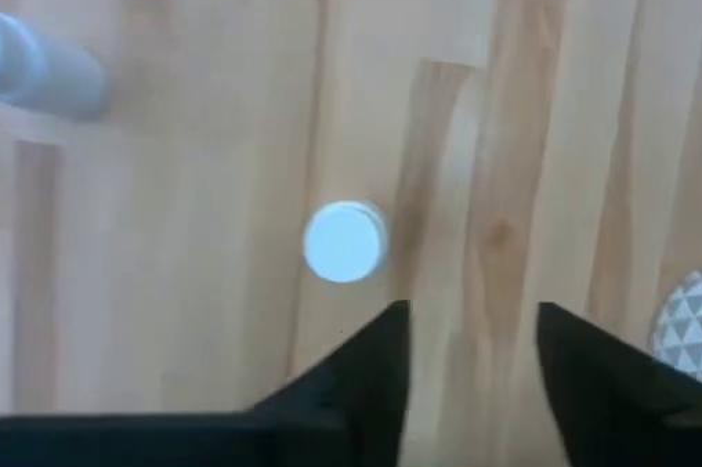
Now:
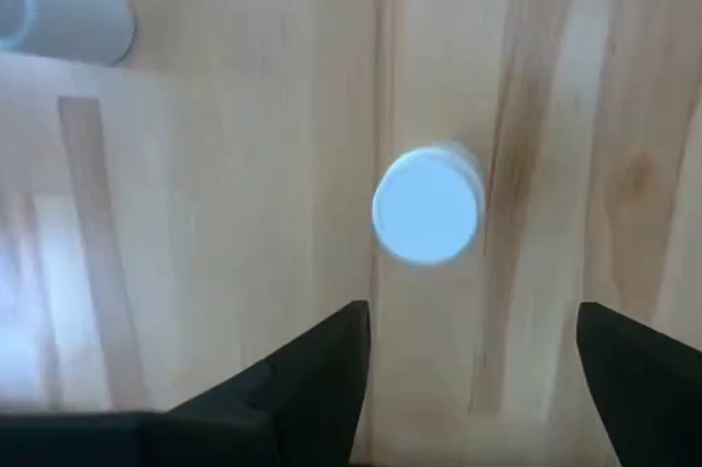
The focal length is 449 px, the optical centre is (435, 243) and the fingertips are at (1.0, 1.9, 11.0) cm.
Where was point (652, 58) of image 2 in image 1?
[508, 154]
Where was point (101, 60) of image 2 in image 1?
[75, 115]
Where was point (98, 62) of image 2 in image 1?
[72, 117]
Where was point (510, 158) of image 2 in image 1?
[407, 214]
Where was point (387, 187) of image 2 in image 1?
[318, 225]
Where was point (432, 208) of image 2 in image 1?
[350, 242]
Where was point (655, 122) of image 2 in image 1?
[511, 197]
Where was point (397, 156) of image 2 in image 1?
[324, 205]
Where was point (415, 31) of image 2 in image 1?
[342, 117]
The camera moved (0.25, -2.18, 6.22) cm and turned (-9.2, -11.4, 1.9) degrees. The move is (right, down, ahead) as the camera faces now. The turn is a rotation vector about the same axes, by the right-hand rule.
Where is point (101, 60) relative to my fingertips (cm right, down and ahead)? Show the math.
Same point in image 1: (75, 115)
Lens distortion: small
With the camera's turn undone = (75, 115) rotated by (9.2, 11.4, -1.9) degrees = (184, 65)
Parallax in x = 184 - 101 = 83 px
Pixels from centre = 184 - 435 = -251 px
Depth = (focal length * move right - pixels from centre * move ahead) / parallax = (449 * 0.25 - (-251) * 6.22) / 83 = (112.25 - (-1561.22)) / 83 = 1673.47 / 83 = 20.2 cm
Right of the camera ≈ -15.3 cm
Down from the camera ≈ -8.3 cm
From the fingertips = (right, down, depth) - fingertips = (-15.3, -8.3, 20.2) - (1.0, 1.9, 11.0) = (-16.3, -10.2, 9.2) cm
Between the fingers? no
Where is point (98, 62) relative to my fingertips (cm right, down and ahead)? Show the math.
Same point in image 1: (72, 117)
Lens distortion: small
With the camera's turn undone = (72, 117) rotated by (9.2, 11.4, -1.9) degrees = (182, 67)
Parallax in x = 182 - 98 = 84 px
Pixels from centre = 182 - 435 = -253 px
Depth = (focal length * move right - pixels from centre * move ahead) / parallax = (449 * 0.25 - (-253) * 6.22) / 84 = (112.25 - (-1573.66)) / 84 = 1685.91 / 84 = 20.1 cm
Right of the camera ≈ -15.3 cm
Down from the camera ≈ -8.2 cm
From the fingertips = (right, down, depth) - fingertips = (-15.3, -8.2, 20.1) - (1.0, 1.9, 11.0) = (-16.3, -10.1, 9.1) cm
Between the fingers? no
